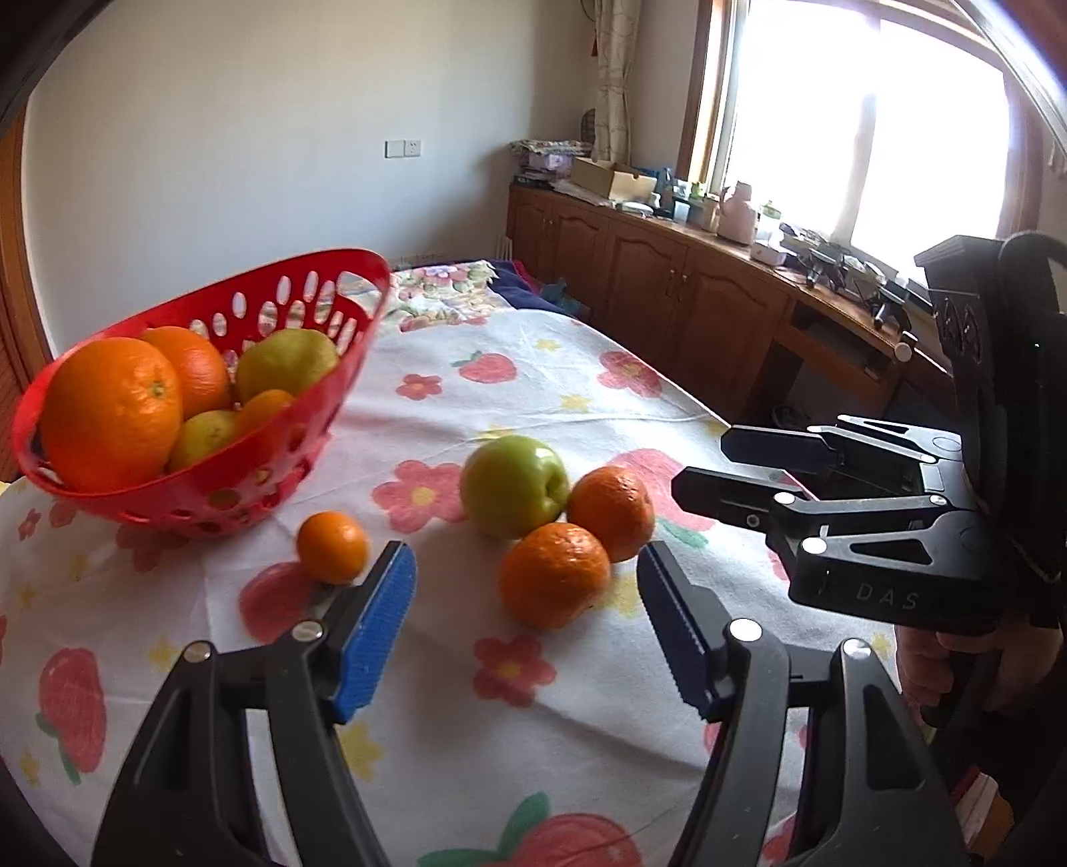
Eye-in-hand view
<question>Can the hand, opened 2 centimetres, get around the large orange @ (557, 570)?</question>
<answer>no</answer>
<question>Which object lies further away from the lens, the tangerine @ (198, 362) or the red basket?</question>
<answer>the tangerine</answer>
